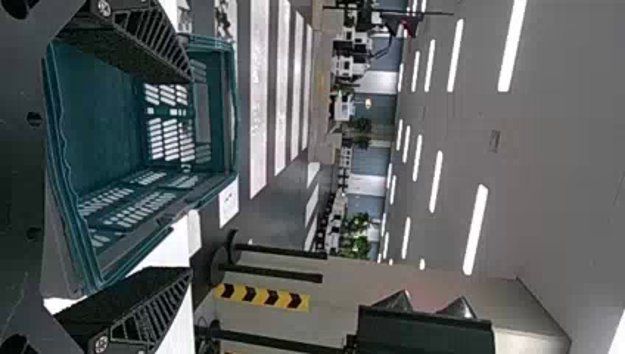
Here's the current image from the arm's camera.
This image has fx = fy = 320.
> need distance the crate at (103, 103) to the spot at pixel (279, 235)
Use centimeters.
456 cm
> Estimate the camera's range to the crate at (103, 103). Use centimeters.
43 cm
> Give me the depth of the spot at pixel (279, 235). Use centimeters.
487 cm
> camera to the spot at pixel (347, 313) distance pls
Use centimeters.
250 cm
> From the camera's viewpoint, is the spot at pixel (211, 276) closer in than the spot at pixel (325, 37)?
yes
> i need the depth for the spot at pixel (133, 111)
Use centimeters.
49 cm
